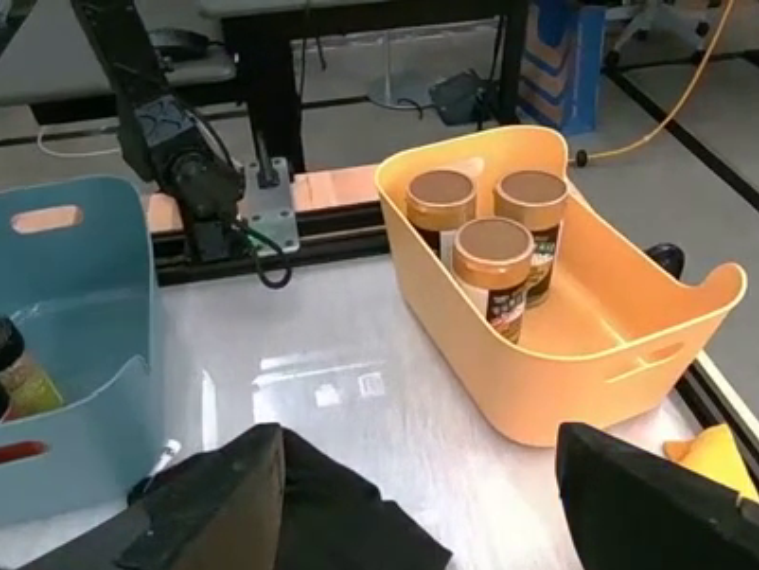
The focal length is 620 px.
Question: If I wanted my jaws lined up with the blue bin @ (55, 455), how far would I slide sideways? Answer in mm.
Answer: 202 millimetres left

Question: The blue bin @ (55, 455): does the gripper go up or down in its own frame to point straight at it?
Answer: down

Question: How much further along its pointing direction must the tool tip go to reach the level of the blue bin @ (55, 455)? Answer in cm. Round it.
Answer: approx. 23 centimetres

